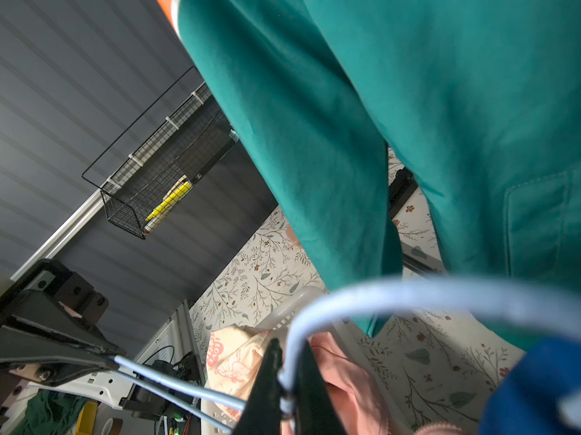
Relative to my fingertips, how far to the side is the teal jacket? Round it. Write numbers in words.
eight centimetres right
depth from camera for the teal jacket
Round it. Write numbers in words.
ten centimetres
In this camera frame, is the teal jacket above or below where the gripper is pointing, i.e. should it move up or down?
up
